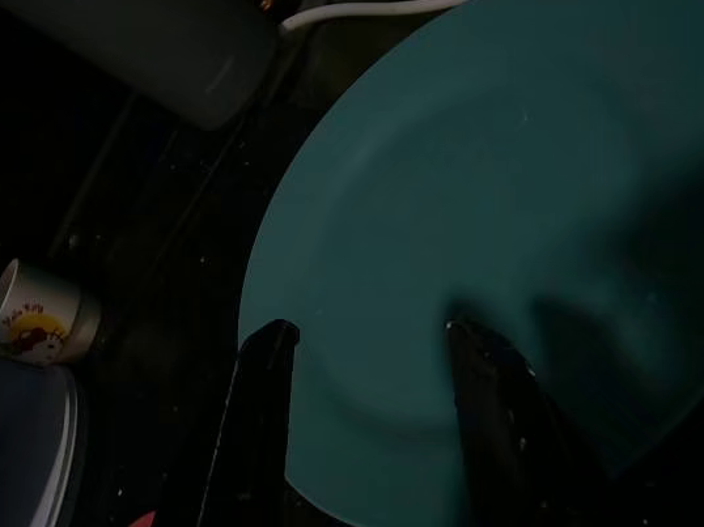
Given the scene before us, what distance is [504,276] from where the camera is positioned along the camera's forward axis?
6.95 inches

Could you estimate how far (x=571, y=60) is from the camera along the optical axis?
191 millimetres

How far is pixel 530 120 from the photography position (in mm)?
194

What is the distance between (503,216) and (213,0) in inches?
12.19

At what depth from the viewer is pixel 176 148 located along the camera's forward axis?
0.503 m

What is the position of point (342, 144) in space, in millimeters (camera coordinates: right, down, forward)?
(-5, -61, 276)

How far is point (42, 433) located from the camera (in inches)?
15.14

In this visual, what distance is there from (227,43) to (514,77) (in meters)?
0.263

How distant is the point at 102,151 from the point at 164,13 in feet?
0.589

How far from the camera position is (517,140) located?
0.196 meters

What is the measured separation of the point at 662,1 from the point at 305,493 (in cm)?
19.0

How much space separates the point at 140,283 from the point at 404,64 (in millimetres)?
291

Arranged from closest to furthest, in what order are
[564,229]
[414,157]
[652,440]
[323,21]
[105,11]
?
[652,440] < [564,229] < [414,157] < [105,11] < [323,21]

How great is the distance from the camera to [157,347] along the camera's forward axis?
366 millimetres

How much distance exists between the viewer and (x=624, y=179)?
157 millimetres

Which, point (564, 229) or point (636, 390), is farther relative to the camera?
point (564, 229)

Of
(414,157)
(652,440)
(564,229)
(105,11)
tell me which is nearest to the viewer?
(652,440)

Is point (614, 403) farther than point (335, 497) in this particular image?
No

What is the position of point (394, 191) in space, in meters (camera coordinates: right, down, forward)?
(0.019, -0.033, 0.244)

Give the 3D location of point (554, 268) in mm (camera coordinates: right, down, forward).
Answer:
(61, 2, 164)

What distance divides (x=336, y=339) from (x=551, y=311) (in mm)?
94

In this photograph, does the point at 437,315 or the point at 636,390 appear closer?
the point at 636,390

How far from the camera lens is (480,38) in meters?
0.229
